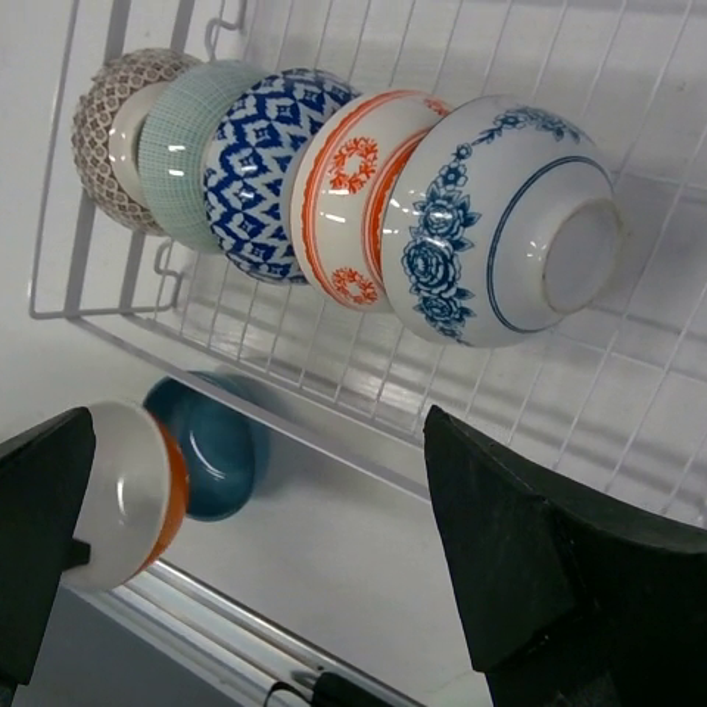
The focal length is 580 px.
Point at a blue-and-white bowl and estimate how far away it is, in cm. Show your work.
Pixel: (259, 140)
Endpoints: (241, 270), (295, 70)
Apparent size = √((295 - 241)² + (270 - 70)²) = 207 px
Real size ≈ 10.5 cm
Depth = focal length · real size / apparent size = 580 · 10.5 / 207 = 29.4 cm
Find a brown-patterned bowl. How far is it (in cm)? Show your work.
Pixel: (128, 84)
Endpoints: (109, 215), (145, 49)
Apparent size = √((145 - 109)² + (215 - 49)²) = 170 px
Real size ≈ 10.0 cm
Depth = focal length · real size / apparent size = 580 · 10.0 / 170 = 34.1 cm
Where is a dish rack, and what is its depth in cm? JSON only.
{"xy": [620, 398], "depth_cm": 32.7}
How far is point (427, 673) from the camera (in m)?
0.409
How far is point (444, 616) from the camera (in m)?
0.398
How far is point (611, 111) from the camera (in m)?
0.312
